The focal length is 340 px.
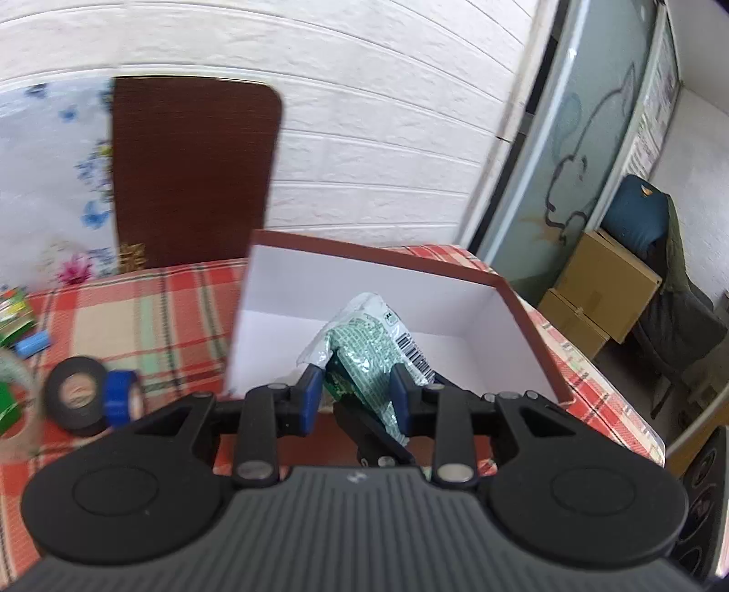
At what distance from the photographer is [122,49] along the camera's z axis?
21.7cm

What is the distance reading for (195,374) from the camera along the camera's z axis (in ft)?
0.91

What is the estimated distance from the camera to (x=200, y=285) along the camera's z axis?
359 mm

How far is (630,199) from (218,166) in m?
1.53

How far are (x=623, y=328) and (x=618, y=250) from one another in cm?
28.9

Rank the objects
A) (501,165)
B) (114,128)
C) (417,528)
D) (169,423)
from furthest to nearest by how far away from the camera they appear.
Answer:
(501,165) > (114,128) > (169,423) > (417,528)

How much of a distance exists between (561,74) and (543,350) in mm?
660

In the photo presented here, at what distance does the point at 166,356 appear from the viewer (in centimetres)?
27.8

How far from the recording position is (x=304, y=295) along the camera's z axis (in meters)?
0.34

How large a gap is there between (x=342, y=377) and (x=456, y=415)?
68mm

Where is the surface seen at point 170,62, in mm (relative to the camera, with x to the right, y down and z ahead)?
(-194, -244, 259)

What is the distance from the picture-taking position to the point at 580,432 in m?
0.07

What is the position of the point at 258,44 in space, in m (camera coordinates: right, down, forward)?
(-0.109, -0.281, 0.298)

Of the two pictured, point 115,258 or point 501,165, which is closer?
point 115,258

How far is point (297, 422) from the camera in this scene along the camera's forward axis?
9.5cm

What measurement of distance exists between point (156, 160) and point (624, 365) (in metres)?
2.01

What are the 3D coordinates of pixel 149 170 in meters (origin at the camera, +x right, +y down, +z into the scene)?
(-0.223, -0.133, 0.304)

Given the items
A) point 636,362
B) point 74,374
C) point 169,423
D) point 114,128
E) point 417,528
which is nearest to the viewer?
point 417,528

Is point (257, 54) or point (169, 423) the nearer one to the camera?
point (169, 423)

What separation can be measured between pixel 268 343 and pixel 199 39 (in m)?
0.34

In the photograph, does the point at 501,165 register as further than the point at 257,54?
Yes

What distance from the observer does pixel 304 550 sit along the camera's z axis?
0.04 metres

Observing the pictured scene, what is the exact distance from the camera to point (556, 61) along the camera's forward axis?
52.8cm
